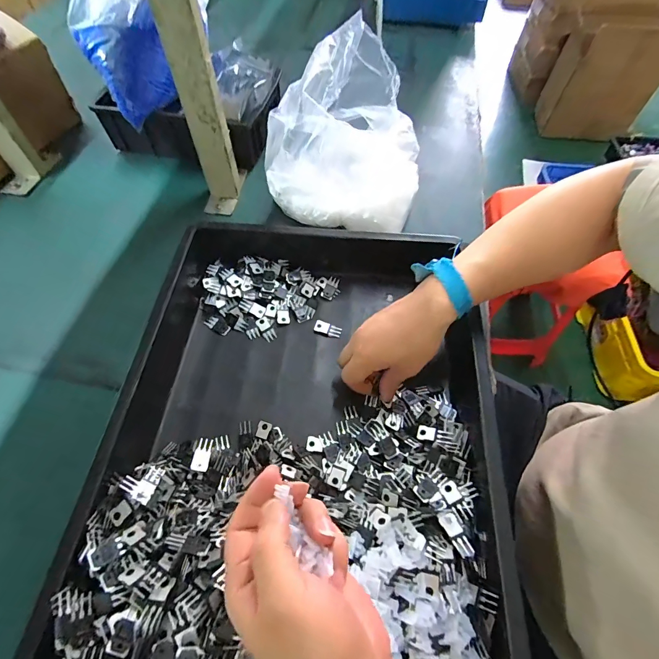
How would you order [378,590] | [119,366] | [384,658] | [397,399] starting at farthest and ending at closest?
1. [119,366]
2. [397,399]
3. [378,590]
4. [384,658]

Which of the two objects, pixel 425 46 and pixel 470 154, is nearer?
pixel 470 154

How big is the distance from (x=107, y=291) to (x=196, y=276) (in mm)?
122

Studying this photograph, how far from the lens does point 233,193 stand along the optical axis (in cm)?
62.1

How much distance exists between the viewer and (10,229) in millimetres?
611

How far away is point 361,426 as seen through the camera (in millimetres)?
413

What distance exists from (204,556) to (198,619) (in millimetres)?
40

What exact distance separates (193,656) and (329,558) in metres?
0.136

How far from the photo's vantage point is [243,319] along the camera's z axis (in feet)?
1.598

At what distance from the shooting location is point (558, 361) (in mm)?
1450

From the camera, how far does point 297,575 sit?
200 millimetres

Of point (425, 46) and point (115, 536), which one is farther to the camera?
point (425, 46)

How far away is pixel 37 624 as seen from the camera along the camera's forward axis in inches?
10.60

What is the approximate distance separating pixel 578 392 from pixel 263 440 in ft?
4.811

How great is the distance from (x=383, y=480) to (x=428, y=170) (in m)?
0.525

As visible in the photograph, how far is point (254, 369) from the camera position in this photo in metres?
0.460

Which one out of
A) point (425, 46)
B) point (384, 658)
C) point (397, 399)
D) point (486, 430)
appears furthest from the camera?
point (425, 46)

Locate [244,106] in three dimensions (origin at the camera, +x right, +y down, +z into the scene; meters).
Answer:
(-0.142, -0.373, 0.619)

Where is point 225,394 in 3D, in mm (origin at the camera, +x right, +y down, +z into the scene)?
(-124, 77, 442)

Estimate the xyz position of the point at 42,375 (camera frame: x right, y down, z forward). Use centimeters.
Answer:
(-35.5, 5.7, 45.8)

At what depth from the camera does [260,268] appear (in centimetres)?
49.6

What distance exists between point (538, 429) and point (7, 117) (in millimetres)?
942

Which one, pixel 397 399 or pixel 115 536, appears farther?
pixel 397 399
